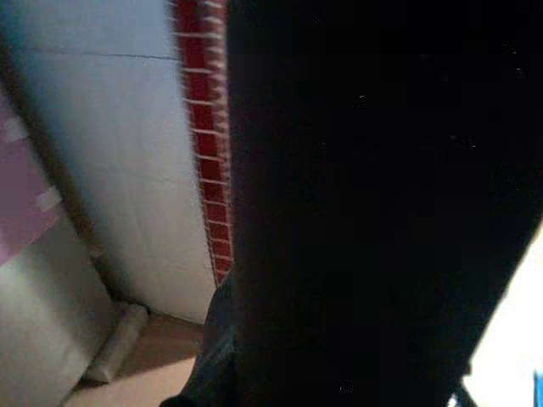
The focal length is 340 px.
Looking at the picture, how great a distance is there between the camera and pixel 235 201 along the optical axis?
6.3 cm

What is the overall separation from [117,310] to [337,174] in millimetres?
1004

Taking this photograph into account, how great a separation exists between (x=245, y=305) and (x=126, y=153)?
63.4 cm

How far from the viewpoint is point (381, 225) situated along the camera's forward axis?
0.058 meters

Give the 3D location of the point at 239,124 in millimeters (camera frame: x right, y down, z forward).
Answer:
(-5, -12, 56)

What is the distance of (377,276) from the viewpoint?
0.063 m

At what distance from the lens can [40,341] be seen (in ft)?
2.220

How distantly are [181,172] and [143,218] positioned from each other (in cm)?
18.0

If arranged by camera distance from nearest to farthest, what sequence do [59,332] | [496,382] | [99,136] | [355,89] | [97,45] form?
[355,89] → [97,45] → [99,136] → [59,332] → [496,382]

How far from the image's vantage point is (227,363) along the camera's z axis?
0.276 feet

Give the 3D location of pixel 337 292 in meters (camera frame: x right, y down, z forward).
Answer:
(0.012, 0.017, 0.065)

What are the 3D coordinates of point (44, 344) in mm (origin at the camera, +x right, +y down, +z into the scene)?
(-455, 288, 689)

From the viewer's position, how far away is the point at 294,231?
0.061 m

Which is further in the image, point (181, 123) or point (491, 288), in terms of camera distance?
point (181, 123)

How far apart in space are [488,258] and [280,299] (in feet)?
0.123

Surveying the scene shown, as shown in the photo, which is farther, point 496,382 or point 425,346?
point 496,382

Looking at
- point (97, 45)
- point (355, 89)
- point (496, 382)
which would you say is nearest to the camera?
point (355, 89)

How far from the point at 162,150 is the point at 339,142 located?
0.596 metres

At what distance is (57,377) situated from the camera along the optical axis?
0.733 metres

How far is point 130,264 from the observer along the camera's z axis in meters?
0.858

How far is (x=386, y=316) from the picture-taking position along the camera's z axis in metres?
0.066

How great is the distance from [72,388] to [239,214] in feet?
3.319

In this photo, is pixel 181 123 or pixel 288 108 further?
pixel 181 123
